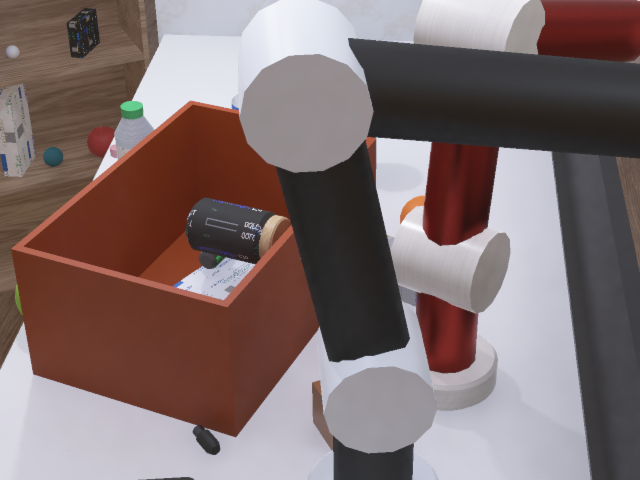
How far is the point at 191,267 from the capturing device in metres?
1.594

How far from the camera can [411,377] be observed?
3.543 feet

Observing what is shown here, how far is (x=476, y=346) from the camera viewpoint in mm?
1398

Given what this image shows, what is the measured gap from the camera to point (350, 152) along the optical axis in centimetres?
95.6

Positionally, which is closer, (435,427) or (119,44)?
(435,427)

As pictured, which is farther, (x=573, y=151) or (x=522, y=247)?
(x=522, y=247)

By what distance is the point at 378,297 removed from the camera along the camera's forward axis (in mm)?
1058

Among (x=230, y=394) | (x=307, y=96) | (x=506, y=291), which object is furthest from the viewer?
(x=506, y=291)

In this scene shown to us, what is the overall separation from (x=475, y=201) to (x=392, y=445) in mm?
275

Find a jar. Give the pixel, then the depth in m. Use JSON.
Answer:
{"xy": [233, 230], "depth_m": 1.405}

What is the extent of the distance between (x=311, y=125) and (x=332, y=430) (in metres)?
0.303

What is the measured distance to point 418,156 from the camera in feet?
6.015

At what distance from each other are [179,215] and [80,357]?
12.74 inches

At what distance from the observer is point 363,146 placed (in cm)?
100.2

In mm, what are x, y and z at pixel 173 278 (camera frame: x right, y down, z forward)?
(-183, 48, 1574)

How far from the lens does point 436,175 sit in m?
1.255

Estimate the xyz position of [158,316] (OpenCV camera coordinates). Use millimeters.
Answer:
(-165, 78, 1285)

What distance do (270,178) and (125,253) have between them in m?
0.214
